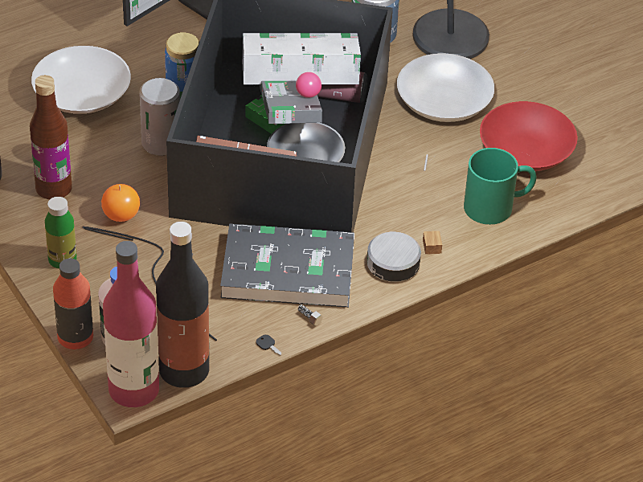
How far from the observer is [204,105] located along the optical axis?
11.131 ft

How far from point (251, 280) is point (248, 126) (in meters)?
0.38

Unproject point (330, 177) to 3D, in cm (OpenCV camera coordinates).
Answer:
(1.4, -10.0, 312.0)

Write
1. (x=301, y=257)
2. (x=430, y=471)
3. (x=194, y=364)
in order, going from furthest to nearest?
(x=430, y=471) → (x=301, y=257) → (x=194, y=364)

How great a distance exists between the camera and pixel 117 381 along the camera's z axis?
9.620 ft

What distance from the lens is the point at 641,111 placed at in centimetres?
346.6

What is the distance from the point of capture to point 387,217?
326.4cm

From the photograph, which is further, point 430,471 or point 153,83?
point 430,471

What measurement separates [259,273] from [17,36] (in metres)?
0.74

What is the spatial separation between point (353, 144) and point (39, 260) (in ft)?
1.89

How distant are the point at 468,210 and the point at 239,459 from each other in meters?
1.04

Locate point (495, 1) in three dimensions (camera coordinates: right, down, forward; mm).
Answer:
(319, -440, 3664)

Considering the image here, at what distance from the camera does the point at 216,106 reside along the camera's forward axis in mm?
3434

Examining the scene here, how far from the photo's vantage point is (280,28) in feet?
11.28

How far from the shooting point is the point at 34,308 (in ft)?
10.17

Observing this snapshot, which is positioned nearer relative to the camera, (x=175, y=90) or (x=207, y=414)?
(x=175, y=90)

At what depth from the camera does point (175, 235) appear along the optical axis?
9.181 ft

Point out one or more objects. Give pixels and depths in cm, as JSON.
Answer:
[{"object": "bottle", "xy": [59, 232], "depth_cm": 310.1}]
